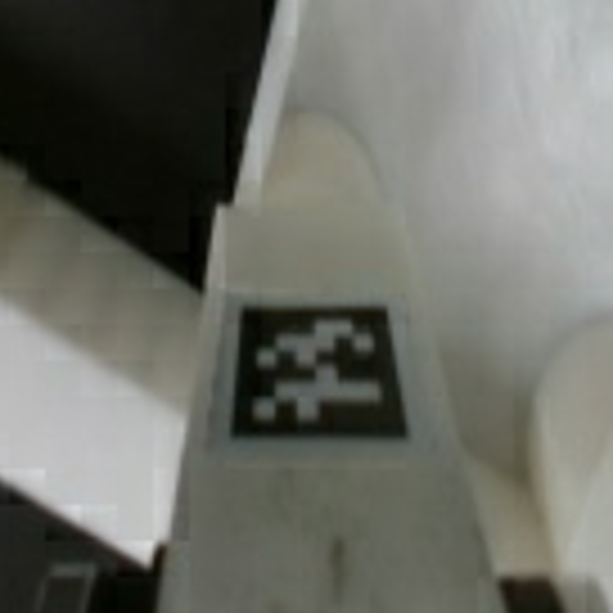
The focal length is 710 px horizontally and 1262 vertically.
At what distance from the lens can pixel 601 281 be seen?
0.518ft

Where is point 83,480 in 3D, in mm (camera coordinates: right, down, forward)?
(-43, 19, 136)

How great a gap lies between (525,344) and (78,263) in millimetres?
98

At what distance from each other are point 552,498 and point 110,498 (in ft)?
0.296

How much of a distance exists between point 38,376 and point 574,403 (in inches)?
4.23

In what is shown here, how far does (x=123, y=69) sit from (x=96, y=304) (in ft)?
0.096

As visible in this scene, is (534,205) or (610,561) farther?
(534,205)

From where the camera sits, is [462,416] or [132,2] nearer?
[132,2]

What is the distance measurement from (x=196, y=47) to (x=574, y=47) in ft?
0.254

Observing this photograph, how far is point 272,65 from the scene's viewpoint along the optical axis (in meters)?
0.129

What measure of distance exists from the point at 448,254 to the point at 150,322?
0.064 metres

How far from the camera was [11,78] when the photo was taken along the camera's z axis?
0.488 feet

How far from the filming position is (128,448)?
0.135 meters

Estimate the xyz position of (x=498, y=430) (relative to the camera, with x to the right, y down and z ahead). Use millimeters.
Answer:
(44, 16, 166)

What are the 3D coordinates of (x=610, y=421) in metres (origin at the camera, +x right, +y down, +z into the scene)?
(0.058, 0.012, 0.140)

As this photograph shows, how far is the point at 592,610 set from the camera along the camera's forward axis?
0.084 metres

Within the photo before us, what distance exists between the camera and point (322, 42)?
0.146 meters

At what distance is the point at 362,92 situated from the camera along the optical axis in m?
0.148

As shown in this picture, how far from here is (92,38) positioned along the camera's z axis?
14.7cm

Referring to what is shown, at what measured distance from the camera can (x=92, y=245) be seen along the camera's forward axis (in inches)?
5.95
